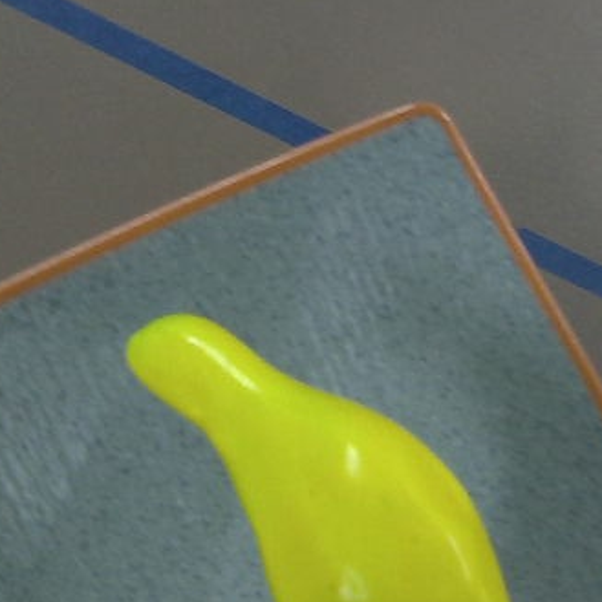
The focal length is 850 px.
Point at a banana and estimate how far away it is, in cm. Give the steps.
Position in the image: (376, 548)
Edge pixels: (264, 557), (443, 465)
Size in the image = √((443 - 264)² + (557 - 465)²) = 201 px
Actual size ≈ 3.5 cm
Distance from the camera = focal length × actual size / size in the image = 850 × 3.5 / 201 = 14.8 cm
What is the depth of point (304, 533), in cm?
14.3
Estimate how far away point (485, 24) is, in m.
0.289
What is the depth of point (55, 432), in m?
0.203
